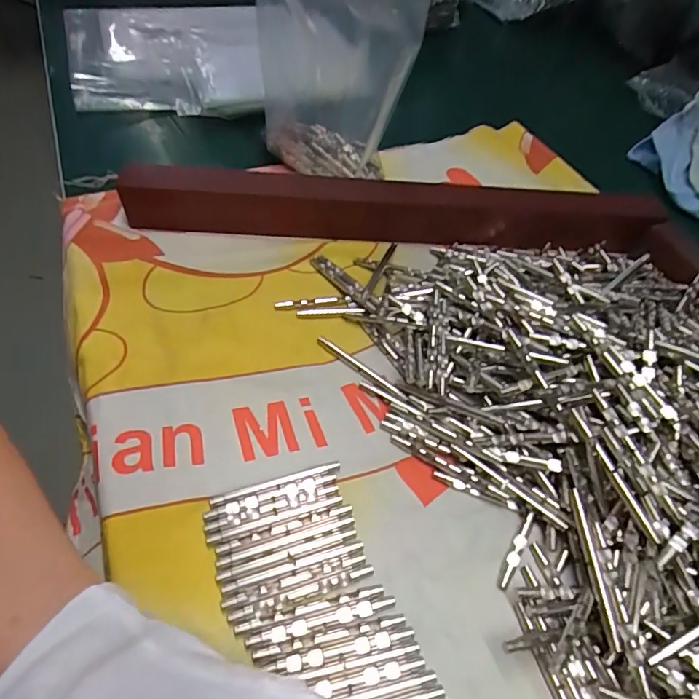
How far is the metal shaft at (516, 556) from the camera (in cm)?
23.7
